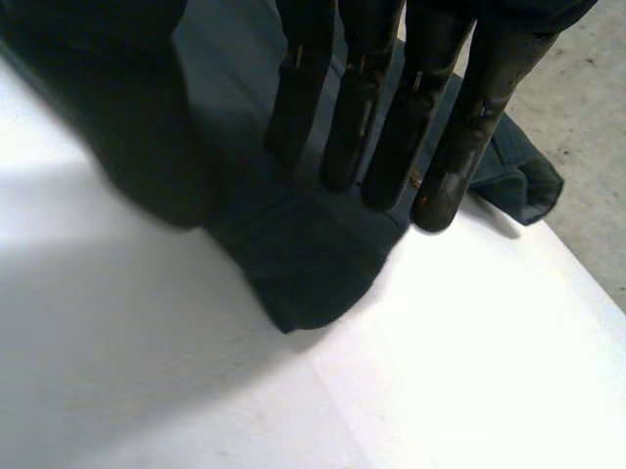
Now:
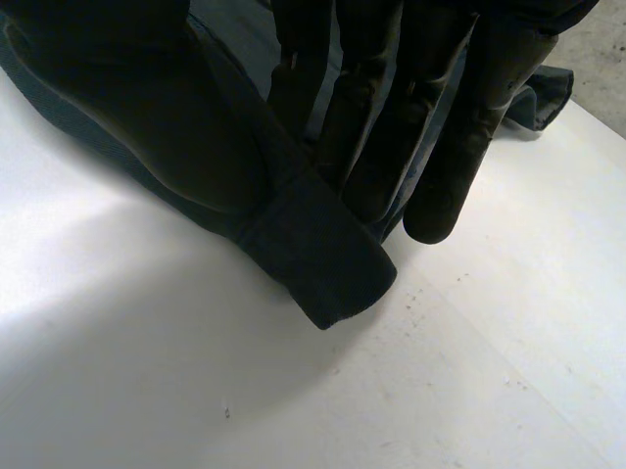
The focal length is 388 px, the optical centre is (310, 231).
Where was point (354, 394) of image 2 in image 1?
[83, 447]
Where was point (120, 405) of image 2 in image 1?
out of view
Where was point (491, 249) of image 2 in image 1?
[382, 300]
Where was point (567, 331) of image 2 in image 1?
[446, 415]
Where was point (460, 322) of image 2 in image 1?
[307, 377]
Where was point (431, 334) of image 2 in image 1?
[257, 383]
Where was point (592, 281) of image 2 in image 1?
[491, 363]
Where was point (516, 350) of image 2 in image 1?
[372, 426]
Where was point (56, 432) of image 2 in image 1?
out of view
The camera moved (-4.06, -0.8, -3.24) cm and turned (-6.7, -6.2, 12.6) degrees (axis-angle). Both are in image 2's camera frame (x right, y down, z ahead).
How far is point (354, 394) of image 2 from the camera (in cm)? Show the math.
Match in image 1: (83, 447)
Lens distortion: small
With the camera's turn undone = (83, 447) rotated by (6.7, 6.2, -12.6) degrees = (189, 417)
Parallax in x = 189 − 354 = -165 px
Pixels from centre = 189 − 310 = -121 px
Depth = (focal length × move right − pixels from centre × move ahead) / parallax = (388 × (-4.06) − (-121) × (-3.24)) / (-165) = (-1575.28 − 392.04) / (-165) = -1967.32 / (-165) = 11.9 cm
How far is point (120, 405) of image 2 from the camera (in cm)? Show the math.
Match in image 1: out of view, so can't triangulate
Estimated depth ≈ 9.3 cm
